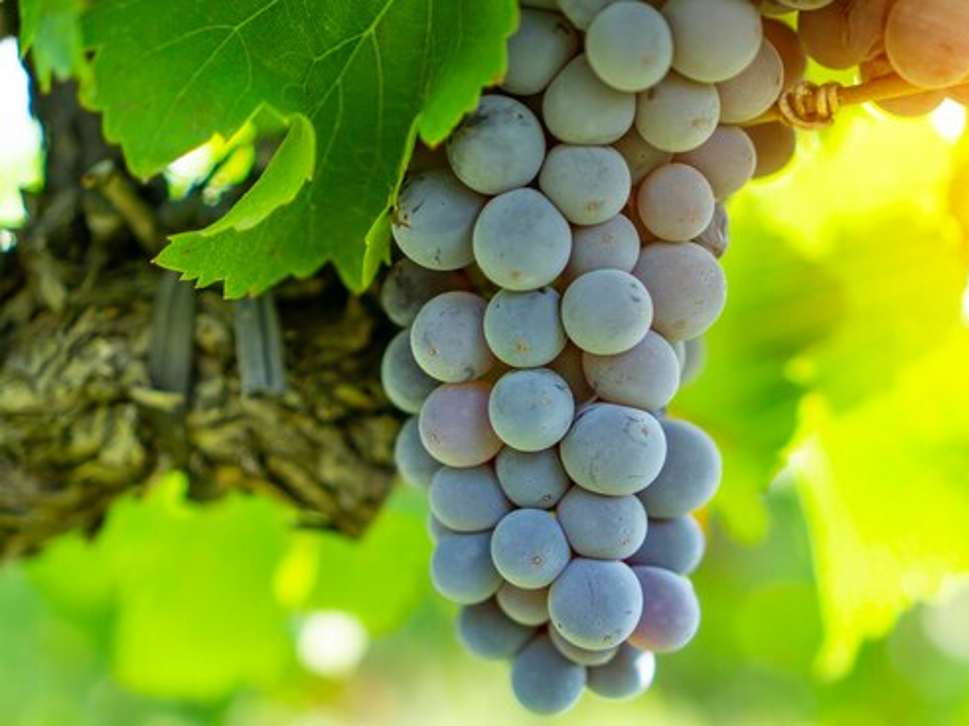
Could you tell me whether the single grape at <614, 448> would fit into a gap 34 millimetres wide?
Yes
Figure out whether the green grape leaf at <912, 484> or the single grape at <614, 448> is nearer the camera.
The single grape
